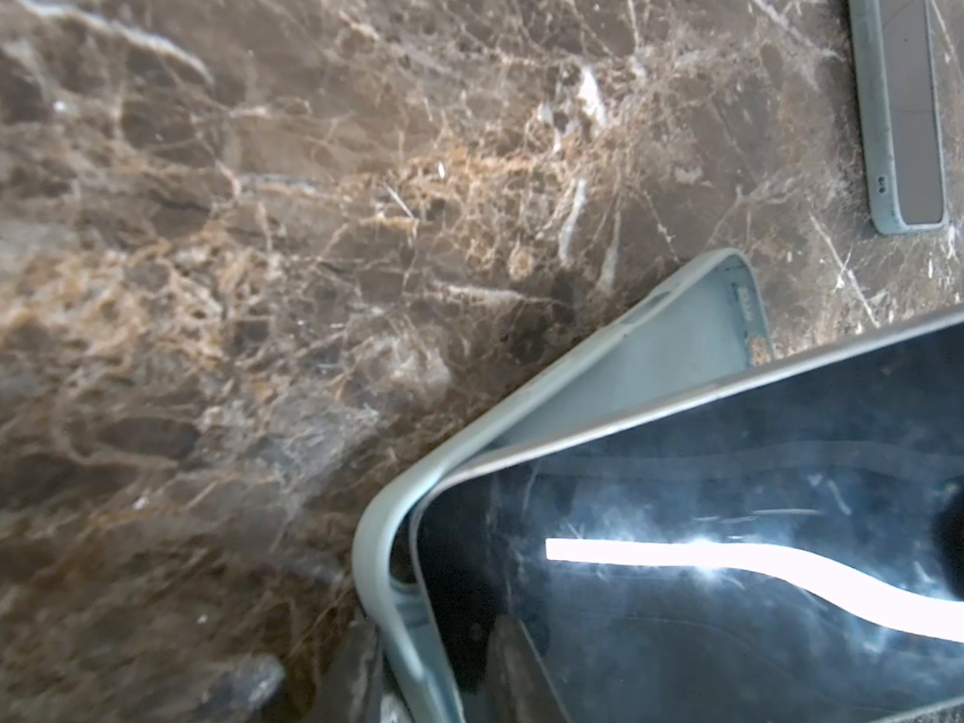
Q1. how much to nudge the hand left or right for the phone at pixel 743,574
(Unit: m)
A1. 0.058 to the right

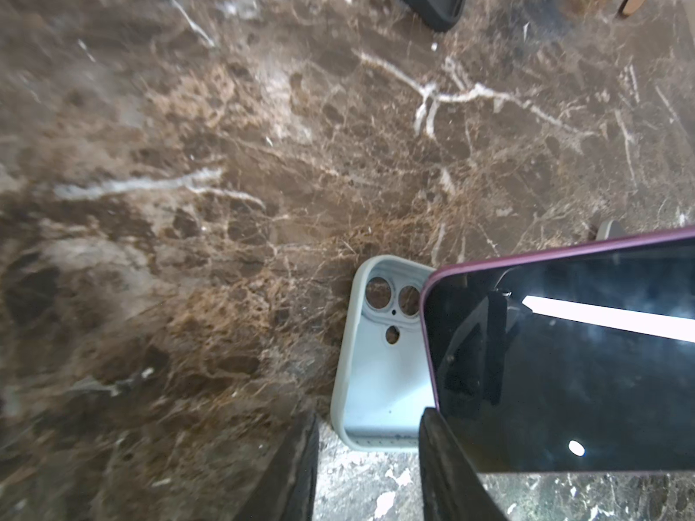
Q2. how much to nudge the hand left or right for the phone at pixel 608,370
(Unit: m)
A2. 0.072 to the right

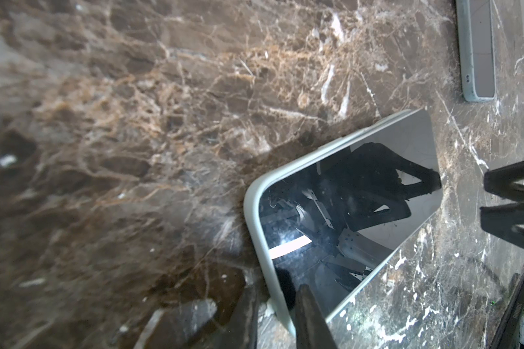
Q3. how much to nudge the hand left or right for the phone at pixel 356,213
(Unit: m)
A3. 0.044 to the right

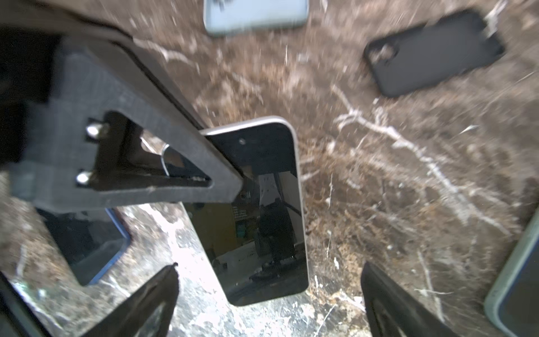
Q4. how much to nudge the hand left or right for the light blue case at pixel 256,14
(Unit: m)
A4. 0.015 to the left

